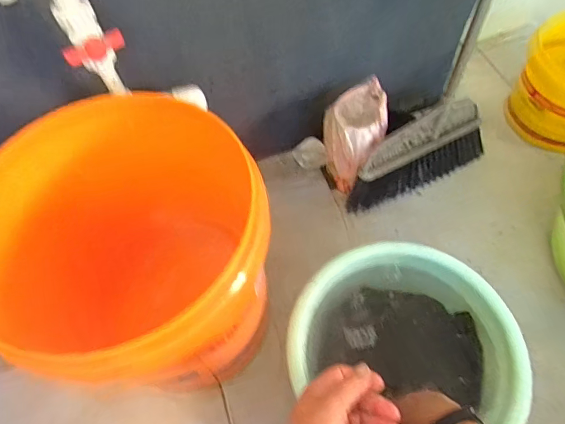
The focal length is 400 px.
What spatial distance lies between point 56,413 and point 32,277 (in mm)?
249

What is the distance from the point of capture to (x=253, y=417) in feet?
2.04

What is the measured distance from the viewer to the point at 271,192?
81.0 centimetres

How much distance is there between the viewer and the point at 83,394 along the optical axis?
62.6cm

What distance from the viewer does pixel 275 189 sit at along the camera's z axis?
811 mm

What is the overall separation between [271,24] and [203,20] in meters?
0.10

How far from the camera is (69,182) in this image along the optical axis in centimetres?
51.8

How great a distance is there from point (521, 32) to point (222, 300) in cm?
101.9

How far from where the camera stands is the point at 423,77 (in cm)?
84.5

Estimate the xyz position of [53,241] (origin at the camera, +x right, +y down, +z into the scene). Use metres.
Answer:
(-0.300, 0.038, 0.526)

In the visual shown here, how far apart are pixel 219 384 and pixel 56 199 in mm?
366

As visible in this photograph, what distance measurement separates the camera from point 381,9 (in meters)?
0.68

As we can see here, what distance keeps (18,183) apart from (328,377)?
397 millimetres

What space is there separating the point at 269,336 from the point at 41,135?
0.45 meters

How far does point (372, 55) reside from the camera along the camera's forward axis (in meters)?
0.75

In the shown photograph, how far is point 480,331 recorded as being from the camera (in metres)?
0.58

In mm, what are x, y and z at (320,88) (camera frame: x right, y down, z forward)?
(74, -240, 779)

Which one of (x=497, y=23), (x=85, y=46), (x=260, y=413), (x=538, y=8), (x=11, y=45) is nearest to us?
(x=85, y=46)

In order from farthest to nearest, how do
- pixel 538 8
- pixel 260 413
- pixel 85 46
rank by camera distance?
pixel 538 8 → pixel 260 413 → pixel 85 46

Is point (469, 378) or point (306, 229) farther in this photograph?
point (306, 229)

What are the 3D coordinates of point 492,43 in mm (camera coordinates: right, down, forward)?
(548, -440, 1048)

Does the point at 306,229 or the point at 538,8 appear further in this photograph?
the point at 538,8

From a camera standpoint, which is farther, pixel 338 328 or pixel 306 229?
pixel 306 229
